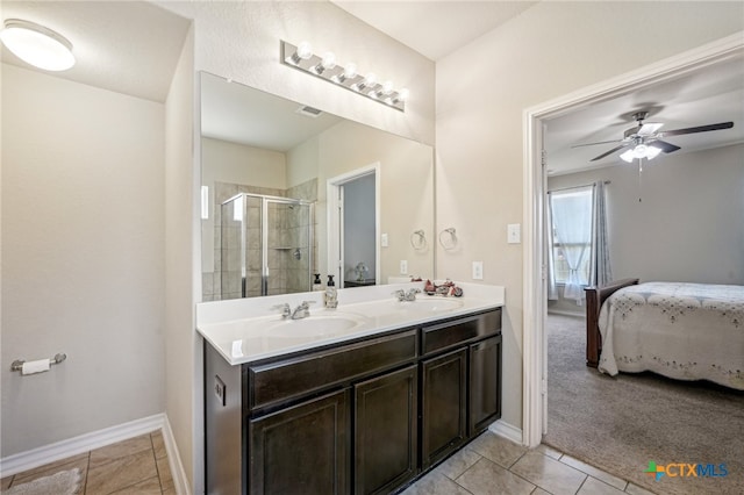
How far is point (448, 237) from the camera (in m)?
2.425
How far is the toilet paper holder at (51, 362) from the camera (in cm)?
190.0
